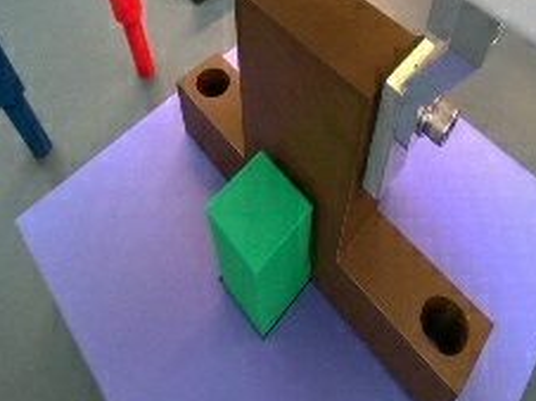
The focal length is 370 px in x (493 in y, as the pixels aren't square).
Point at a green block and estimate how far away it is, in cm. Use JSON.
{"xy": [259, 224], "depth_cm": 14.2}
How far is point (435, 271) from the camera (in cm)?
17.1
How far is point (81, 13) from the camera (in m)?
0.366
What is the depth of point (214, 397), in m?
0.164
